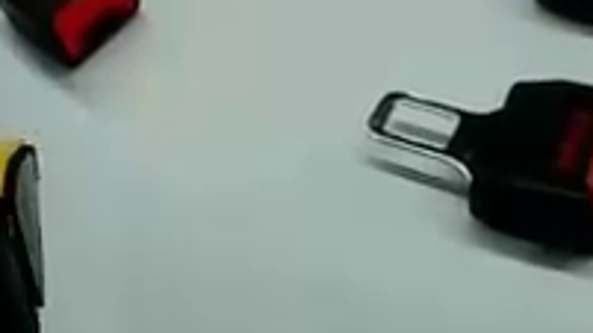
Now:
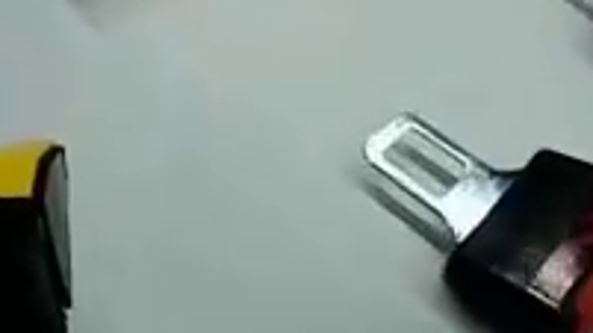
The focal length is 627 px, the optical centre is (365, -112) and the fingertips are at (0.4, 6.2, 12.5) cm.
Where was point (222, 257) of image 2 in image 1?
[271, 254]
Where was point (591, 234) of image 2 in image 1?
[579, 130]
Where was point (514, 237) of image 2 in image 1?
[515, 155]
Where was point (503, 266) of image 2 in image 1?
[512, 177]
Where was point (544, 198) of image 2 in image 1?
[530, 120]
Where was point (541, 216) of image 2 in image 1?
[532, 133]
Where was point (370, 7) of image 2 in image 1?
[329, 24]
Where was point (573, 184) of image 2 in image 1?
[551, 101]
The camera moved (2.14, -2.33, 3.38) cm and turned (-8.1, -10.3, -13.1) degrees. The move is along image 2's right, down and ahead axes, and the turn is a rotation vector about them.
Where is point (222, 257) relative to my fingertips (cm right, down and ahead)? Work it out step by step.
Same point in image 1: (271, 254)
Lens distortion: too large to triangulate
Depth: about 15.7 cm
Right of the camera: about -4.2 cm
Down from the camera: about 10.8 cm
From the fingertips = (right, down, depth) - fingertips = (-4.2, 10.8, 15.7) - (0.4, 6.2, 12.5) = (-4.6, 4.6, 3.2) cm
Between the fingers? no
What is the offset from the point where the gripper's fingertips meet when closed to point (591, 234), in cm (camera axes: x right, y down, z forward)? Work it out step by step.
Same point in image 1: (579, 130)
Lens distortion: too large to triangulate
Depth: about 13.5 cm
Right of the camera: about 5.8 cm
Down from the camera: about 8.9 cm
From the fingertips = (right, down, depth) - fingertips = (5.8, 8.9, 13.5) - (0.4, 6.2, 12.5) = (5.4, 2.7, 1.0) cm
Between the fingers? no
